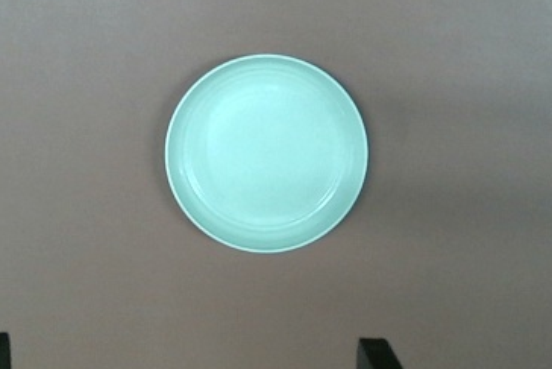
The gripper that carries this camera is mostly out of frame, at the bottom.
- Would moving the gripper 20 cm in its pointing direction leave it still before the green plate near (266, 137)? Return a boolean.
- true
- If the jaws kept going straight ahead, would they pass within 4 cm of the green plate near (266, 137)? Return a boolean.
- false
